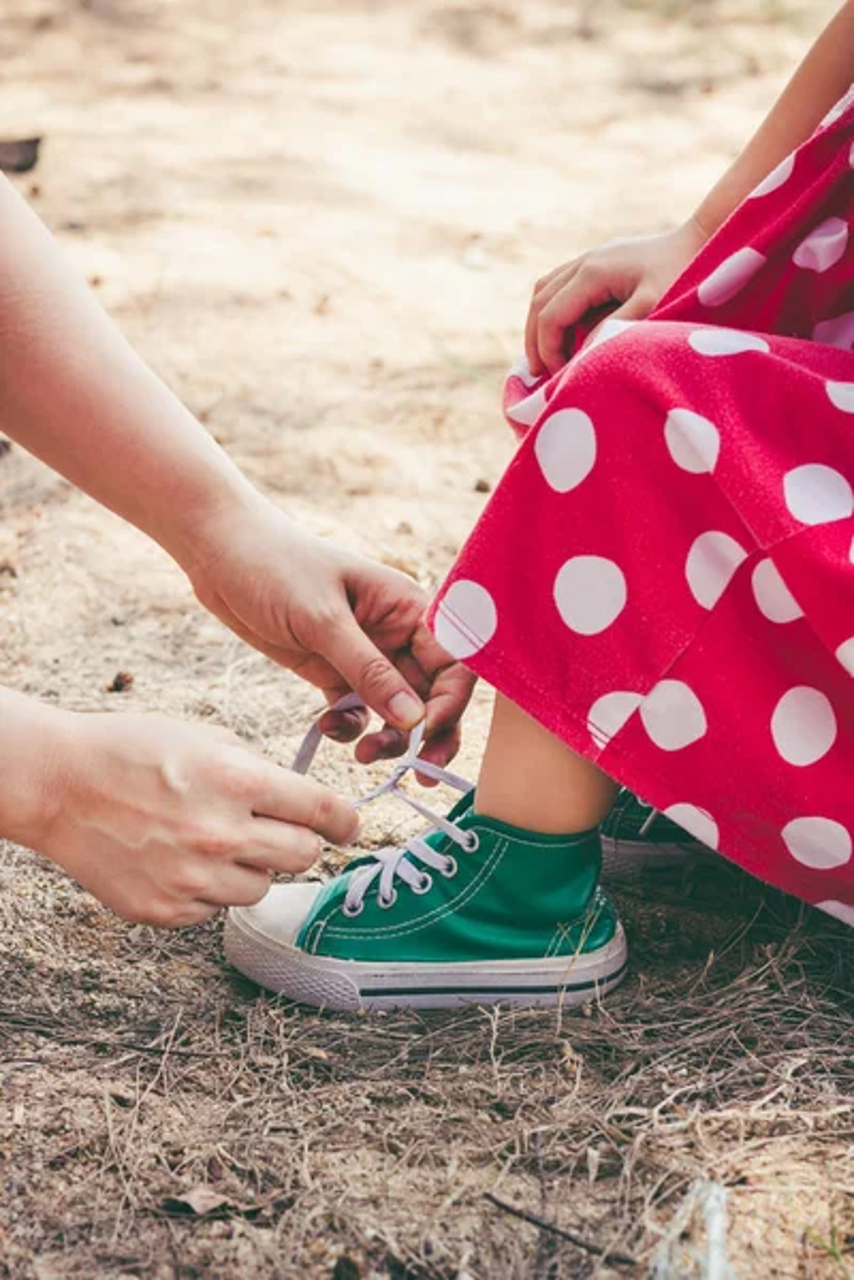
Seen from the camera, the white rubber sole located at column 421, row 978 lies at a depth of 1.04 m.
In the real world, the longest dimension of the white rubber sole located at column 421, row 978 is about 0.18 m.
